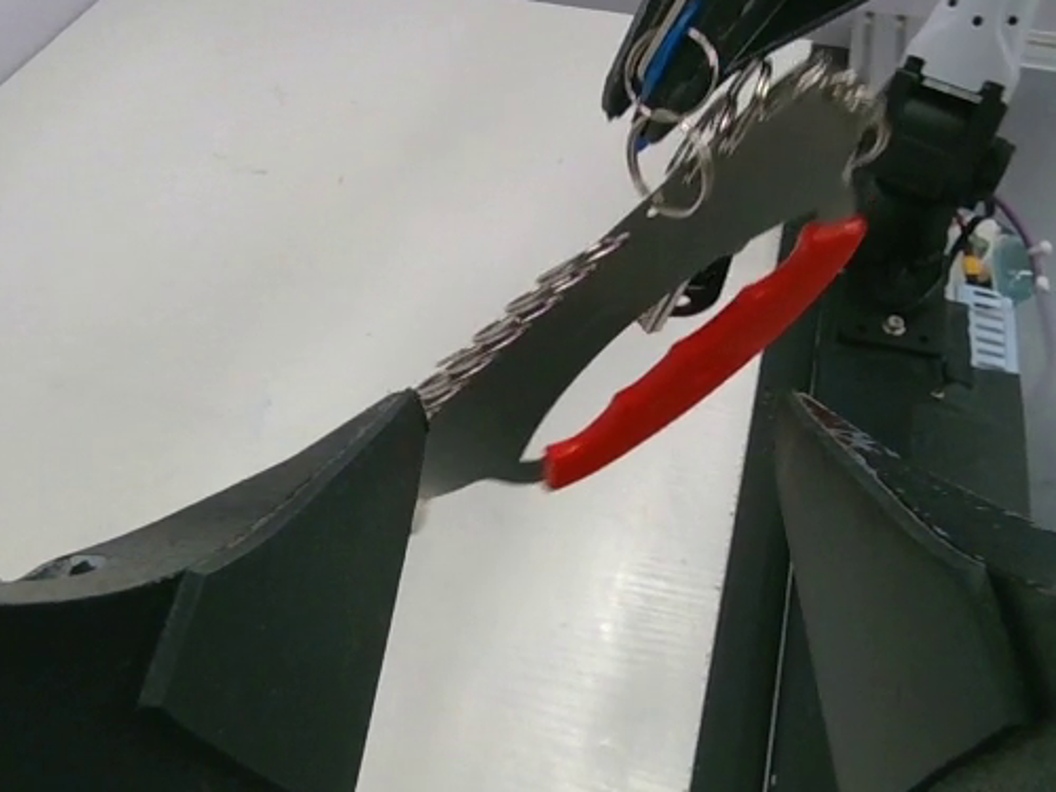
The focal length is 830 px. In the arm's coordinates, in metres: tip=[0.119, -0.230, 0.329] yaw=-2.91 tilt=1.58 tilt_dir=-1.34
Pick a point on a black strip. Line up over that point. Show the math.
Black strip: pixel (742, 676)
Where the gripper would land: (597, 775)
Error right in the picture ≈ 0.076 m
Error up in the picture ≈ 0.046 m
Picture right, in the arm's axes = (cos(yaw), sin(yaw)) = (cos(-2.91), sin(-2.91)) = (-0.973, -0.230)
Picture up, in the arm's axes = (-sin(yaw), cos(yaw)) = (0.230, -0.973)
Move = error right × picture right + error up × picture up = 0.076 × (-0.973, -0.230) + 0.046 × (0.230, -0.973) = (-0.063, -0.062) m
Target = tip + move = (0.119, -0.230) + (-0.063, -0.062) = (0.056, -0.292) m
Length of the move = √((-0.063)² + (-0.062)²) = 0.088 m
Lined up to begin with (within 0.02 m)? 0.088 ≥ 0.02, so no
